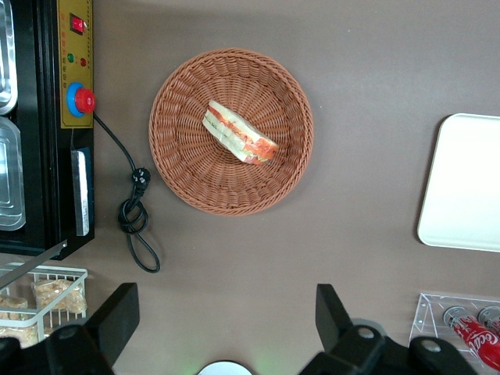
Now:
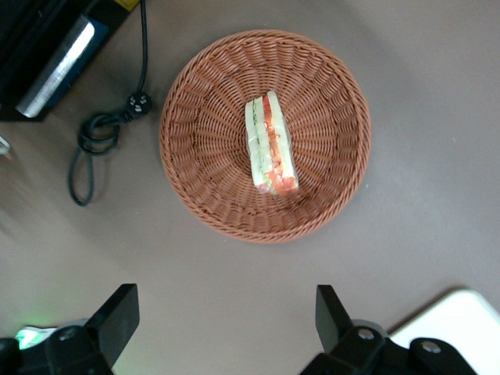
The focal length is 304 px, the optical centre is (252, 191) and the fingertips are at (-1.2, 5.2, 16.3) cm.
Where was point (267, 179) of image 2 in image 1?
[247, 152]
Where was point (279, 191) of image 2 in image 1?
[265, 156]
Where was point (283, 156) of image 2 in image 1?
[245, 131]
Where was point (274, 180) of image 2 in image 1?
[252, 149]
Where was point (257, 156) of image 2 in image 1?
[231, 144]
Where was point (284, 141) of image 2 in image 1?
[240, 122]
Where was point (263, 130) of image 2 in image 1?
[223, 127]
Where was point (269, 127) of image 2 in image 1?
[225, 122]
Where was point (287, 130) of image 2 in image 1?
[237, 115]
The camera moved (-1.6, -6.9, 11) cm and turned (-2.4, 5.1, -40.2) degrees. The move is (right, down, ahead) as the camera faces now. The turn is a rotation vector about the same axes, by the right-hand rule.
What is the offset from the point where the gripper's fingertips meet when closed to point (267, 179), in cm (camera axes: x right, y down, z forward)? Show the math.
Match in image 1: (247, 152)
Lens distortion: small
Without the rotation = (247, 152) rotated by (2.4, -5.1, 40.2) degrees = (253, 137)
Parallax in y = 137 − 179 = -42 px
Pixels from centre = 137 − 191 = -54 px
Depth = (focal length × move down − pixels from centre × move ahead) / parallax = (304 × (-6.9) − (-54) × 11) / (-42) = (-2097.6 − (-594)) / (-42) = -1503.6 / (-42) = 35.8 cm
Right of the camera = (x − centre x) × depth / focal length = (267 − 252) × 35.8 / 304 = 1.8 cm
Down from the camera = (y − centre y) × depth / focal length = (179 − 191) × 35.8 / 304 = -1.4 cm
From the fingertips = (right, down, depth) − fingertips = (1.8, -1.4, 35.8) − (-1.2, 5.2, 16.3) = (3.0, -6.6, 19.5) cm
Is that point where the fingertips would close? no
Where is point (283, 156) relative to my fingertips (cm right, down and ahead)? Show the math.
Match in image 1: (245, 131)
Lens distortion: small
Without the rotation = (245, 131) rotated by (2.4, -5.1, 40.2) degrees = (265, 119)
Parallax in y = 119 − 156 = -37 px
Pixels from centre = 119 − 191 = -72 px
Depth = (focal length × move down − pixels from centre × move ahead) / parallax = (304 × (-6.9) − (-72) × 11) / (-37) = (-2097.6 − (-792)) / (-37) = -1305.6 / (-37) = 35.3 cm
Right of the camera = (x − centre x) × depth / focal length = (283 − 252) × 35.3 / 304 = 3.6 cm
Down from the camera = (y − centre y) × depth / focal length = (156 − 191) × 35.3 / 304 = -4.1 cm
From the fingertips = (right, down, depth) − fingertips = (3.6, -4.1, 35.3) − (-1.2, 5.2, 16.3) = (4.8, -9.3, 19.0) cm
Is that point where the fingertips would close? no
